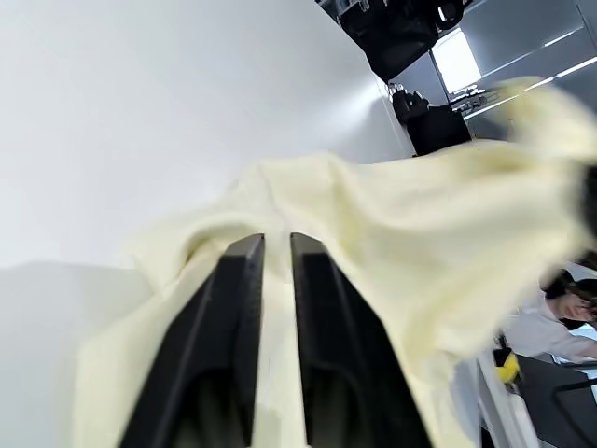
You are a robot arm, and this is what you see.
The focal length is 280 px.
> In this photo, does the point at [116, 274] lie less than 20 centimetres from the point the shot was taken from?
yes
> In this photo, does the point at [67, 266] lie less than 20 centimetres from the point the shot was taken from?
yes
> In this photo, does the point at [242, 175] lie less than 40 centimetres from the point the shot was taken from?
yes
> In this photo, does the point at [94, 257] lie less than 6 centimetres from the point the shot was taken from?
no
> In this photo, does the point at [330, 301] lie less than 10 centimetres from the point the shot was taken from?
yes
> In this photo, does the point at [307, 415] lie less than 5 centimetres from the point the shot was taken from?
no
